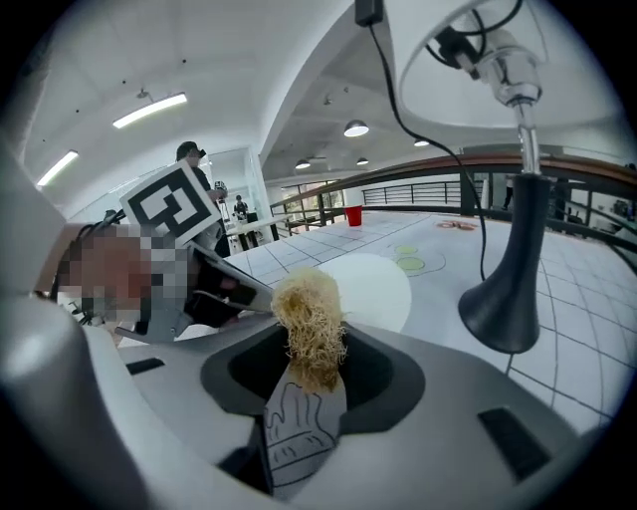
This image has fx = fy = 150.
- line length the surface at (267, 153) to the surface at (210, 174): 53 inches
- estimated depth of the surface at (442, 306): 5 inches
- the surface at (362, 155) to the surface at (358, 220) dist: 314 inches
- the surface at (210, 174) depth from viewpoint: 102 inches
